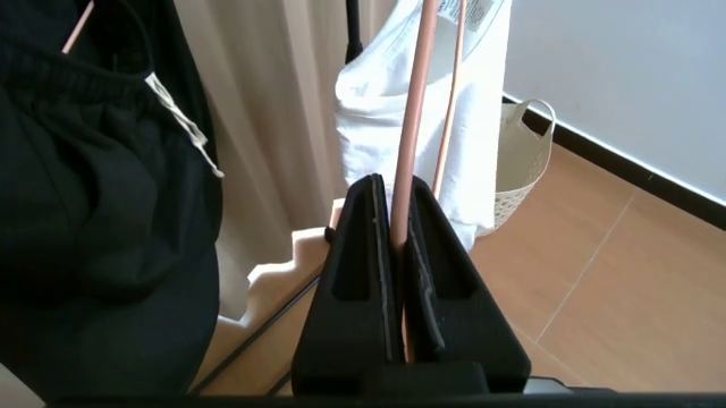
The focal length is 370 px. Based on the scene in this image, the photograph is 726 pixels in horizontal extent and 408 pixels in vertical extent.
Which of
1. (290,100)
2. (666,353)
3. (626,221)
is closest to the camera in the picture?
(290,100)

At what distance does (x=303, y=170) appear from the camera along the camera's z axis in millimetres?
1133

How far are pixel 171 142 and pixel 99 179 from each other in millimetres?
176

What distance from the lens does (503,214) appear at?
1072 mm

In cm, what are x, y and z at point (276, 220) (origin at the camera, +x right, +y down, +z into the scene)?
(-24.1, 4.9, 113.1)

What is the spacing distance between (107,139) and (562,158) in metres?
1.73

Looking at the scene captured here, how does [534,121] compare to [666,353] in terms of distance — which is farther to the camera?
[534,121]

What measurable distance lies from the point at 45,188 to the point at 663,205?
186.7 cm

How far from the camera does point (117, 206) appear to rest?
0.34 metres

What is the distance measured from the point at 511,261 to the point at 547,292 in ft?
0.51

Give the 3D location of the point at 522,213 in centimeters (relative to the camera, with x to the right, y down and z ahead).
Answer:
(65.2, 3.7, 145.2)

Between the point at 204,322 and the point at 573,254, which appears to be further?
the point at 573,254

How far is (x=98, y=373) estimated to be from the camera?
1.170ft

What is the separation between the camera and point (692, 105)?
1.23 meters

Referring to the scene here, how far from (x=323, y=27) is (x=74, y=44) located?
636mm

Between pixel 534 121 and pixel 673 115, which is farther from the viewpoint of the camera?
pixel 534 121

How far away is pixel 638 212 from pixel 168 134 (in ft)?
5.45

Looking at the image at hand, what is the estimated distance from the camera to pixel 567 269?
1305 mm

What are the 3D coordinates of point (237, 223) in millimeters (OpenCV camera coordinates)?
(-339, 56, 1070)

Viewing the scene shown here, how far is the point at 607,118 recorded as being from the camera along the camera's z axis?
146.5 cm

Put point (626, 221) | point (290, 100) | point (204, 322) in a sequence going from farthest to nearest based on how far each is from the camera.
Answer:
point (626, 221), point (290, 100), point (204, 322)

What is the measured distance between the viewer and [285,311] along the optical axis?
1.24 m

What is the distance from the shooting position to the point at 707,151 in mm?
1268
